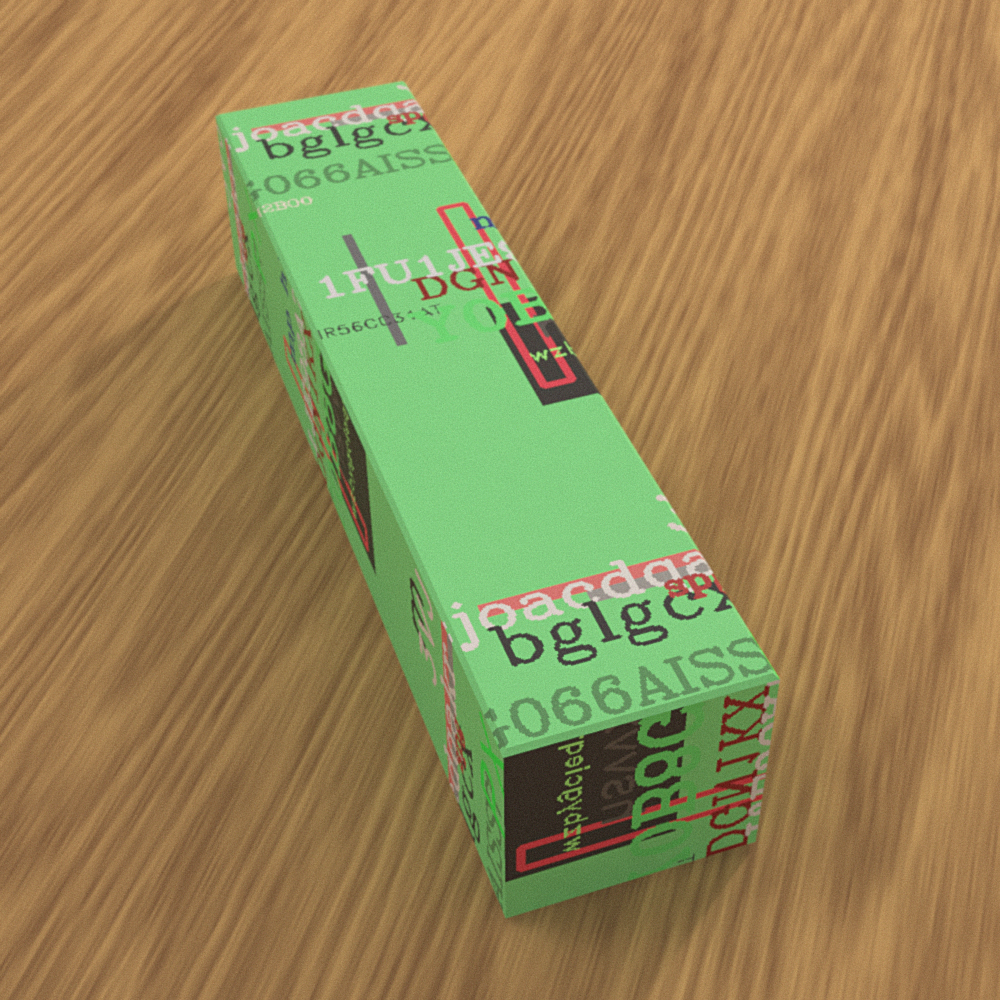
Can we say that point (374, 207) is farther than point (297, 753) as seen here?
Yes

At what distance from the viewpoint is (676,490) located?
12.86 inches

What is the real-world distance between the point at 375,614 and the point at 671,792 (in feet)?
0.247

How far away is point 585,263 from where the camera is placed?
0.382m

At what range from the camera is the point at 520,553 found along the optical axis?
0.258 metres

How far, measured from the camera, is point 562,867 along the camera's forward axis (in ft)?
0.827

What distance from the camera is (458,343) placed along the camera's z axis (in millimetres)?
296

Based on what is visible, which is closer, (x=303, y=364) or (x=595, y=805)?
(x=595, y=805)

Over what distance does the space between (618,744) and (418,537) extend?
0.047 metres

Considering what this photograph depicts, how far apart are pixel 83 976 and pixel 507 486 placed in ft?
0.317

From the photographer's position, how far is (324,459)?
322mm

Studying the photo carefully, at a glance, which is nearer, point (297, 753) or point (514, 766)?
point (514, 766)

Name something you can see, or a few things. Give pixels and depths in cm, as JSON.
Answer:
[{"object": "box", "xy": [495, 509], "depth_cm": 26.5}]

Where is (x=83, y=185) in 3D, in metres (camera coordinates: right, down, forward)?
(-0.099, -0.075, 0.409)

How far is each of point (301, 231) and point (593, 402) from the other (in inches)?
2.91

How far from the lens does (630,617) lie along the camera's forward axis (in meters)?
0.248

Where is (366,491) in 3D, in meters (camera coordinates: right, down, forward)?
(-0.022, -0.001, 0.285)

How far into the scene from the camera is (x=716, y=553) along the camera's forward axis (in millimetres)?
314
